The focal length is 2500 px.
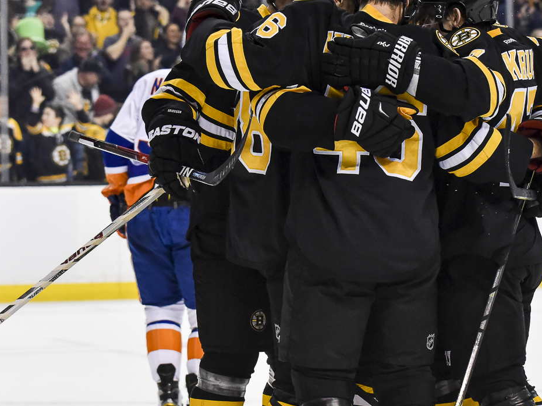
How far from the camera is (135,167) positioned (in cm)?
853

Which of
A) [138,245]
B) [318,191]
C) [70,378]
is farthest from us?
[70,378]

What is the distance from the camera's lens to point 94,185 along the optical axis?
1574cm

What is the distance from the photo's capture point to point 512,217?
5.62 m

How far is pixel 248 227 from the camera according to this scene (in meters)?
5.54

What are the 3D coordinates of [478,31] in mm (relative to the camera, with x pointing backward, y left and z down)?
(-5614, -465, -386)

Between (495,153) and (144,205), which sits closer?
(495,153)

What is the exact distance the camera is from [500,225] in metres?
5.56

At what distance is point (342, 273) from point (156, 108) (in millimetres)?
956

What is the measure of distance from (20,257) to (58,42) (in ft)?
4.61

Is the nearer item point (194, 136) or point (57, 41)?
point (194, 136)

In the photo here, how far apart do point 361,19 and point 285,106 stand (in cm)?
24

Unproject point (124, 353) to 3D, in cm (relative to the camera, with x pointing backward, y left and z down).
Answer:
(-1197, 70, 72)

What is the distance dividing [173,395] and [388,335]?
129 inches

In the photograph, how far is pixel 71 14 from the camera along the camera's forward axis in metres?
15.8

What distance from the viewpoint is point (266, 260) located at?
5479 mm

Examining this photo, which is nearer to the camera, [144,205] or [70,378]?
[144,205]

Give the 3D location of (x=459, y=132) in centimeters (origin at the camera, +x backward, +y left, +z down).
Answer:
(-530, -40, -15)

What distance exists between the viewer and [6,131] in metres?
15.6

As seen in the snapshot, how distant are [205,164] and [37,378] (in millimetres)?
4842

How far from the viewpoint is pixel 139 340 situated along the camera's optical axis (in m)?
12.7

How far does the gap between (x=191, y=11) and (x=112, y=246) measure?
31.6 feet

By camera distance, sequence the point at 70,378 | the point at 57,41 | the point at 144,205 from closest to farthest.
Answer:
the point at 144,205 < the point at 70,378 < the point at 57,41
